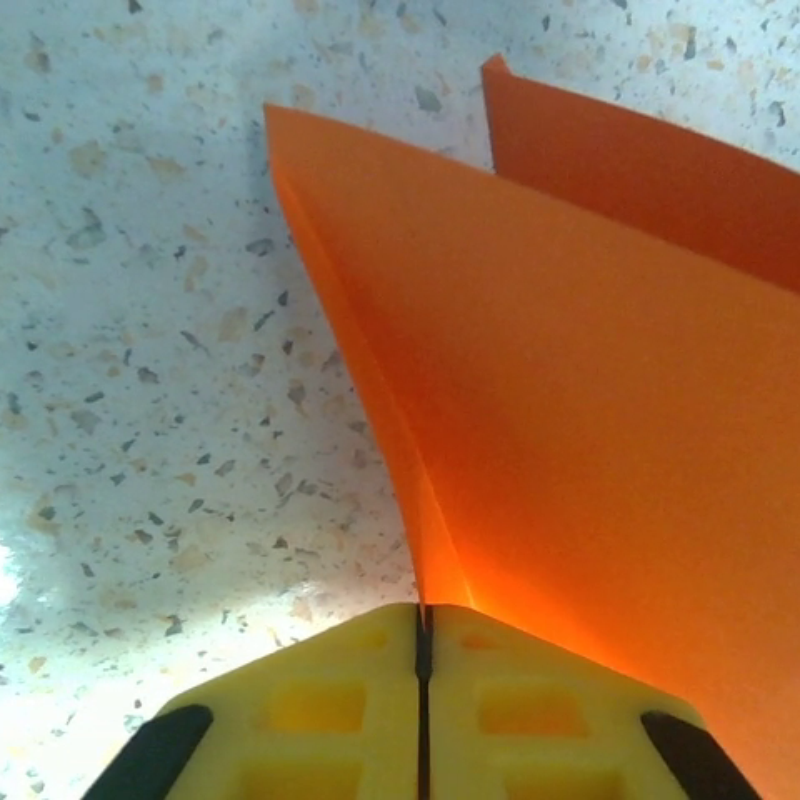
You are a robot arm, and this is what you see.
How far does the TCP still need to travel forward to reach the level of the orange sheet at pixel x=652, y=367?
1.6 cm
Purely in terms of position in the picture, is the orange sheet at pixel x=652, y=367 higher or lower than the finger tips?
higher
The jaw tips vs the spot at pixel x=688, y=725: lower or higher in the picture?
higher
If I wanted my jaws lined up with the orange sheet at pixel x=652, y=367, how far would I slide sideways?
3.1 cm to the right
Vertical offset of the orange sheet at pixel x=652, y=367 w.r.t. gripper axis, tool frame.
3.6 cm up
